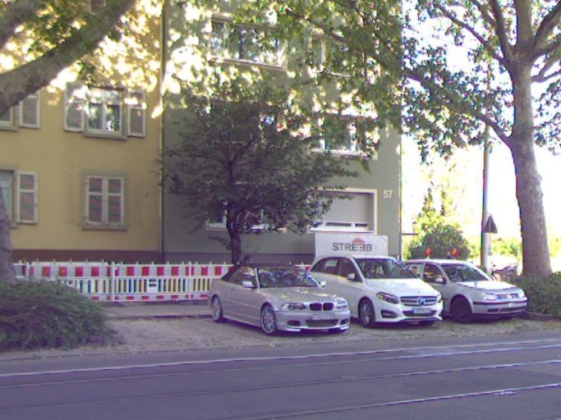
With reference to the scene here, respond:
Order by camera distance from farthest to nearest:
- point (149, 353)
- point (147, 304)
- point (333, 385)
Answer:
point (147, 304), point (149, 353), point (333, 385)

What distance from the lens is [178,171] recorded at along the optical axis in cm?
2854

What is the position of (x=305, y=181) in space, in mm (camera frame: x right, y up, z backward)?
(882, 887, -26973)

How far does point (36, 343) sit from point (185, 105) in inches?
639

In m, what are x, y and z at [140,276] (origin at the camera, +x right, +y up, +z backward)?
(-3.63, -1.69, -21.73)

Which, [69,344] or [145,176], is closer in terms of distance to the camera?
[69,344]

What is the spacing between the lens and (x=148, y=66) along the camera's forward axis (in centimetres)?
2875

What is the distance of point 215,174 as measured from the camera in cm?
2464

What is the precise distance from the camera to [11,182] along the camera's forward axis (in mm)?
26514

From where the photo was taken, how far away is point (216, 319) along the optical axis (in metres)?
17.6

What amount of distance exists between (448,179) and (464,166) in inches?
185

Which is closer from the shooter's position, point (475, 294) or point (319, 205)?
point (475, 294)

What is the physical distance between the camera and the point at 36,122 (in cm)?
2696

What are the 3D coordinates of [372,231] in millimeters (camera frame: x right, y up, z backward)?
(3623, -818, -31208)

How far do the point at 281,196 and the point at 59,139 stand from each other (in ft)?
24.5

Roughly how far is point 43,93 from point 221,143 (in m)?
6.30

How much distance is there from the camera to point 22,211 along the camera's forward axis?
26.6 metres

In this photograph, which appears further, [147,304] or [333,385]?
[147,304]

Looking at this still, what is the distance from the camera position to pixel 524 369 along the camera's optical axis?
940 centimetres

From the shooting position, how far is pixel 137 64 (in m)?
28.6

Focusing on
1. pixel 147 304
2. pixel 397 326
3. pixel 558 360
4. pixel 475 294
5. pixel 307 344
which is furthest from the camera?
pixel 147 304

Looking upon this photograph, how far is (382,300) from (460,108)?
6.50 metres

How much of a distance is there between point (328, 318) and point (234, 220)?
10564mm
